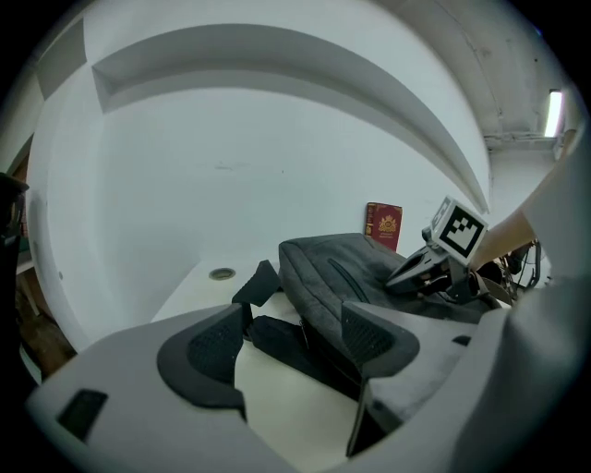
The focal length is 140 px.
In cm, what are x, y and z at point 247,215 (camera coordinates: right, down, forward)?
(-14.1, -6.1, 39.7)

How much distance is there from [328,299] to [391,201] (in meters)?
0.588

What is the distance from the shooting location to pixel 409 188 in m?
0.578

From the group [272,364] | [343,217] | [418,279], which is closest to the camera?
[272,364]

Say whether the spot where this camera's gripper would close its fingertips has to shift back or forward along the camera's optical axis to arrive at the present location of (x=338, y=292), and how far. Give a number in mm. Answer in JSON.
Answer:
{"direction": "forward", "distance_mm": 93}

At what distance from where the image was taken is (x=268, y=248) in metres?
0.434

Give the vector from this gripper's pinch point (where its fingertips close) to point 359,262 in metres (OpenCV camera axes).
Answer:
(0.121, -0.001, 0.150)

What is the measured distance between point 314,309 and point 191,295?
239mm

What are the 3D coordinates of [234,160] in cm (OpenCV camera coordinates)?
(-17.4, -22.0, 35.4)

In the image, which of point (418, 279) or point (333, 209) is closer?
point (418, 279)

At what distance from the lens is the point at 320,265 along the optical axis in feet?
0.828

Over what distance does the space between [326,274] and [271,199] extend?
0.918ft

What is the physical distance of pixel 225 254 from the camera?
1.313 ft

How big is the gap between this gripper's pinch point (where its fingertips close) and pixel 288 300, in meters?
0.151

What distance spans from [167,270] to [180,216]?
18.5 cm

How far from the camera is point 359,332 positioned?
2.58 inches

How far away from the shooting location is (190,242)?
0.362 meters

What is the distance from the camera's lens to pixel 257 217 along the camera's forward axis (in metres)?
0.407

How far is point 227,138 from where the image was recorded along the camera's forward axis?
13.14 inches

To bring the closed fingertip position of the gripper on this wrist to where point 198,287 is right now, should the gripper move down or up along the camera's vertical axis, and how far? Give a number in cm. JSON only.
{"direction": "down", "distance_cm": 5.7}

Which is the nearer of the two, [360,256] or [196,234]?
[360,256]

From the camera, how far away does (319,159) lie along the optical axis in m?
0.424

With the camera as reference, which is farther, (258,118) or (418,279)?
(258,118)

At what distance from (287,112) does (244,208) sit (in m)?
0.342

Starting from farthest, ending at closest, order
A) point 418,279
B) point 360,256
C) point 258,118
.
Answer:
point 258,118 → point 360,256 → point 418,279

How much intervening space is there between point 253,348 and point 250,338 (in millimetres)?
13

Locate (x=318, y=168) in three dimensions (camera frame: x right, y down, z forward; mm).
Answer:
(76, -224, 429)
